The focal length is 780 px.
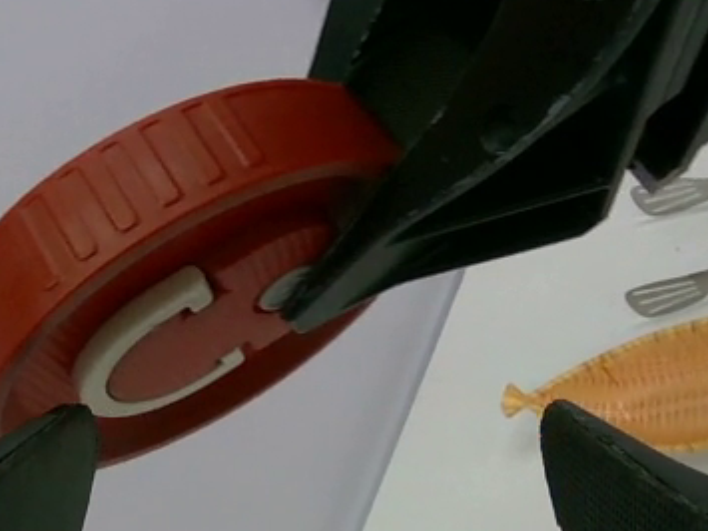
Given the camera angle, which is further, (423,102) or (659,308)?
(659,308)

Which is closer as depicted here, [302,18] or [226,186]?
[226,186]

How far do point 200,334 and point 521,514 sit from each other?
0.521 metres

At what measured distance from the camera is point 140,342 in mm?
156

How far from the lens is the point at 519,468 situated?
65.7 cm

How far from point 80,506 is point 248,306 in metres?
0.058

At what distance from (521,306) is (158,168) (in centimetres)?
68.3

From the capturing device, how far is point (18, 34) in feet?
2.040

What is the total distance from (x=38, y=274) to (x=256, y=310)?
62 mm

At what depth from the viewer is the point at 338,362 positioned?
78.2 cm

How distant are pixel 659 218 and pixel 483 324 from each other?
0.635 ft

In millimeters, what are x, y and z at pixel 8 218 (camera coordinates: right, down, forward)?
(-58, -8, 128)

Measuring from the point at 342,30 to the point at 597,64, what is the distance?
61mm

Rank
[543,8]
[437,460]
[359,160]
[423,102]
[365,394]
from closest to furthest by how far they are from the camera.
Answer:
[543,8] < [359,160] < [423,102] < [437,460] < [365,394]

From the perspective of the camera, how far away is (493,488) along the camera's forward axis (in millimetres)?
664

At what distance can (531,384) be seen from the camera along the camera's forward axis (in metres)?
0.707

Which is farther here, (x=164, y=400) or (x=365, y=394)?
(x=365, y=394)

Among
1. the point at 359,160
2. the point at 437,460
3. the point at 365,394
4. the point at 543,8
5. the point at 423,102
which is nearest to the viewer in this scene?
the point at 543,8

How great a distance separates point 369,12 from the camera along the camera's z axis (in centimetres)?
15.4

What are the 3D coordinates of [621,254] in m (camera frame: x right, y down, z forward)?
(0.243, -0.009, 0.728)

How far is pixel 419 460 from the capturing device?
0.747 m

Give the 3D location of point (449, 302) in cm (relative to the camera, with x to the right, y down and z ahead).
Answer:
(10.5, 4.2, 87.5)

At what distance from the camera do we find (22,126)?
0.611 meters
